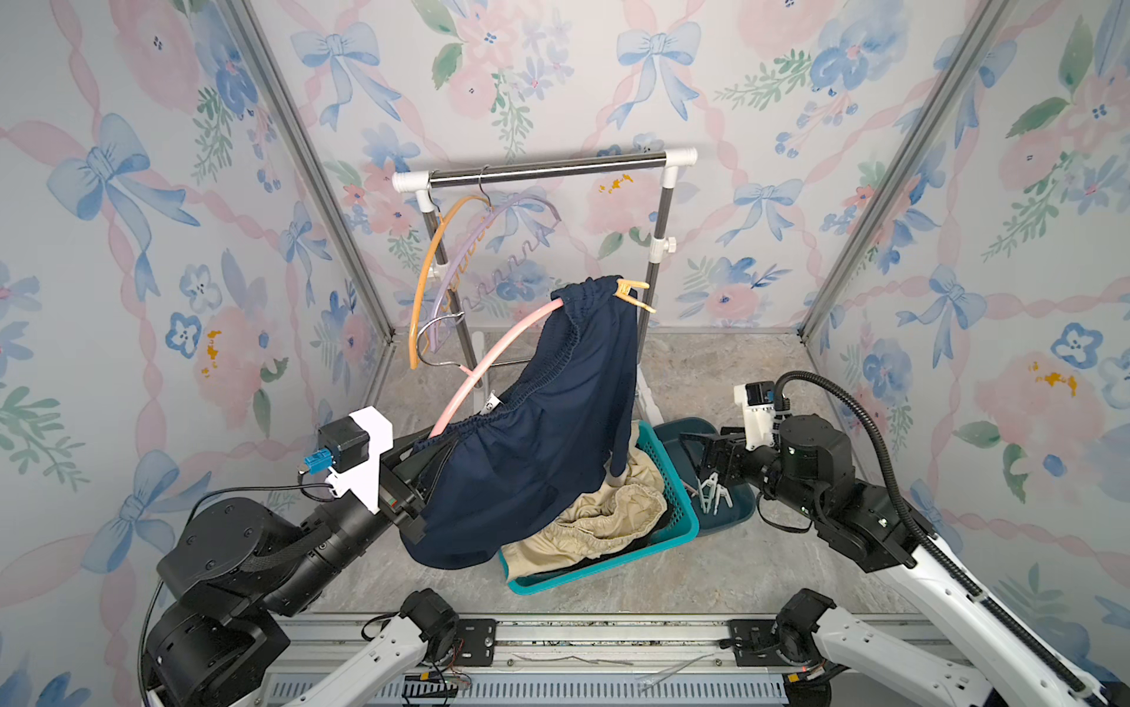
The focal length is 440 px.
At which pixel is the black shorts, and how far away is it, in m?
(665, 524), 0.815 m
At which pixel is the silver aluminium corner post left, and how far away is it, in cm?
(338, 217), 97.3 cm
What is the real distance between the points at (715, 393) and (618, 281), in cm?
67.8
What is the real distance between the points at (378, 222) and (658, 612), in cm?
101.1
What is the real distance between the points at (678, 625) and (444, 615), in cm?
41.5
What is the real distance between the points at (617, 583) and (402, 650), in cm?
38.5
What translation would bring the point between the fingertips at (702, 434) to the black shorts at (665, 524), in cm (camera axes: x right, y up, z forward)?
-3.4, -18.1, 11.7
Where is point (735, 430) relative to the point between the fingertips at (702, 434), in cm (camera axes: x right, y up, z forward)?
5.3, 0.6, -0.2
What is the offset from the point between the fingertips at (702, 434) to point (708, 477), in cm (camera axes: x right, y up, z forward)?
-1.5, -5.0, -7.8
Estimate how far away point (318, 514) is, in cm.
38.7
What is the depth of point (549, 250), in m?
1.07
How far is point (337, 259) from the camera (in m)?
1.04
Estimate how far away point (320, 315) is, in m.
0.96
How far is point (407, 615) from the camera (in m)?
0.65
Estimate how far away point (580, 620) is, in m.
0.79
